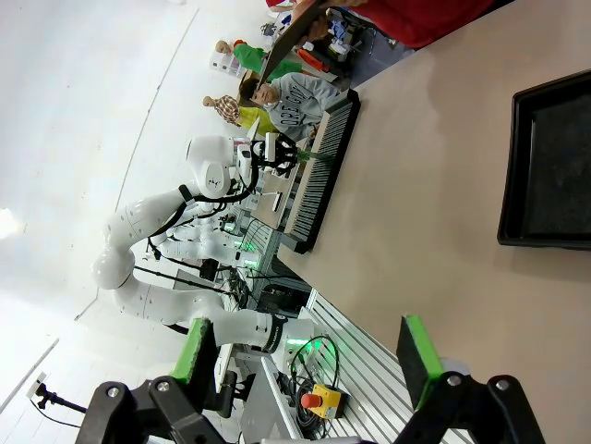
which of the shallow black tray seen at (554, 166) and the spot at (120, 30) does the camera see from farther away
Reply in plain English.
the spot at (120, 30)
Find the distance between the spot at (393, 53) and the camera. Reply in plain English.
It's roughly 2.96 m from the lens.
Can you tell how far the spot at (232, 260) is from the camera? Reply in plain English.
Somewhere near 2.15 m.
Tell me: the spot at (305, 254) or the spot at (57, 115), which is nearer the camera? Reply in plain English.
It's the spot at (305, 254).
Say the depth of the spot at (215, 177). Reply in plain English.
Roughly 0.89 m from the viewpoint.
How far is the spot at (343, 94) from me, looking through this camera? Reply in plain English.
The camera is 0.91 m from the spot at (343, 94).
